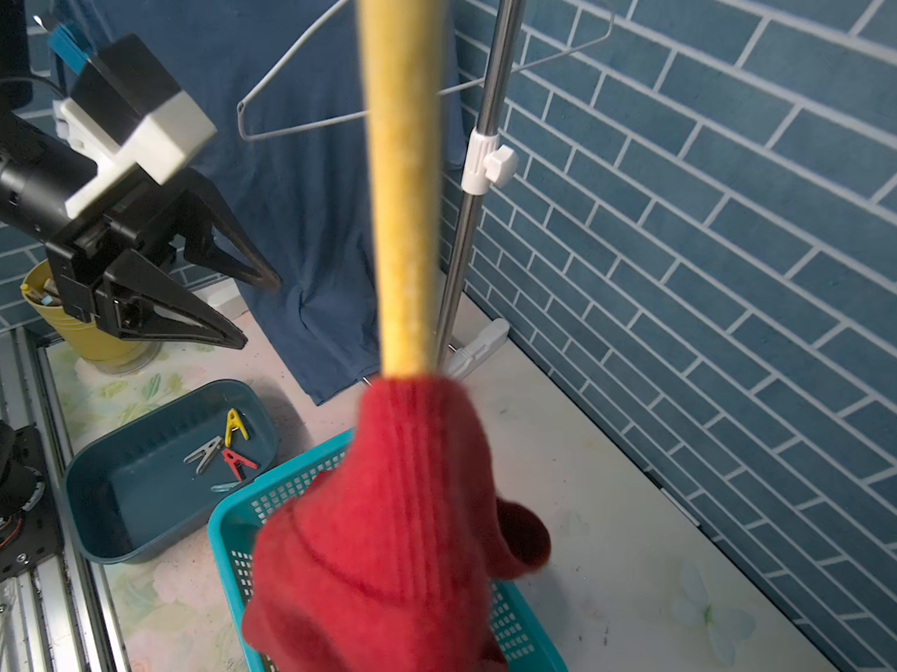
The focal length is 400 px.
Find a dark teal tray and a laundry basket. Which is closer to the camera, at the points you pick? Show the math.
Dark teal tray: pixel (139, 499), depth ≈ 54.5 cm
Laundry basket: pixel (537, 669), depth ≈ 41.4 cm
Comparison: 41.4 < 54.5
Closer to the camera: laundry basket
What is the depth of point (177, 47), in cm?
44.5
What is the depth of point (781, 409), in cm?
45.5
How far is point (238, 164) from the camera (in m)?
0.54
